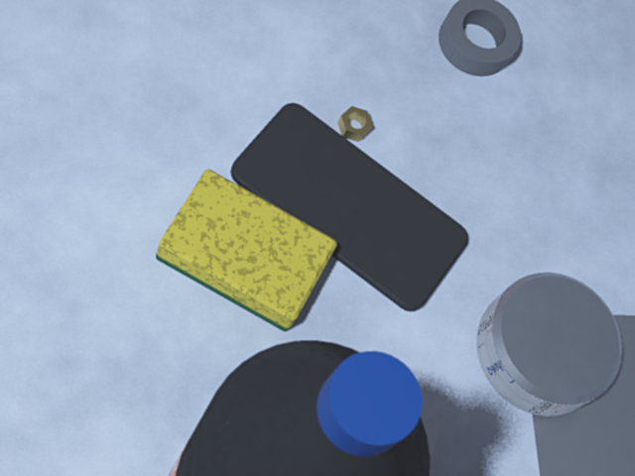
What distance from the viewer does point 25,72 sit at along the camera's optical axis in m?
0.714

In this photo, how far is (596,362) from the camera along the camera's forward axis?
2.257ft

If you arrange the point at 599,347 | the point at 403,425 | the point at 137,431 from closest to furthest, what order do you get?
the point at 403,425, the point at 137,431, the point at 599,347

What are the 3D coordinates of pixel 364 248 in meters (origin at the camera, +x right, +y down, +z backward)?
(0.030, 0.007, -0.712)

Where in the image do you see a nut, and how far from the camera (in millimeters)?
(358, 117), 753 millimeters

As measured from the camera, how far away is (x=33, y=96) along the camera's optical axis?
709 mm

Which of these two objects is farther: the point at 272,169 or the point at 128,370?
the point at 272,169

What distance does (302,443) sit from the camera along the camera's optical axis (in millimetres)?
371

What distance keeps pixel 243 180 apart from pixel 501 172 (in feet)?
0.592

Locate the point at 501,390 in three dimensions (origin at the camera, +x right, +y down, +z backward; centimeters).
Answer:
(11.2, 9.3, -69.3)

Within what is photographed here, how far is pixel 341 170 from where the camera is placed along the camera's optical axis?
730 millimetres

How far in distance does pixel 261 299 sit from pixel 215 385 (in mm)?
56

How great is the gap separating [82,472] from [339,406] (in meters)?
0.321

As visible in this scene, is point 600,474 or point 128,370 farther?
point 600,474

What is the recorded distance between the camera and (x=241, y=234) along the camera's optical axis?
67.7 cm

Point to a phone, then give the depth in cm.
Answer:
(352, 205), 72.2 cm

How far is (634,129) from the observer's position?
0.809 meters

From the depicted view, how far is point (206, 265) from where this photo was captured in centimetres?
66.4

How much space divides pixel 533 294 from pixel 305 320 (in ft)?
0.462
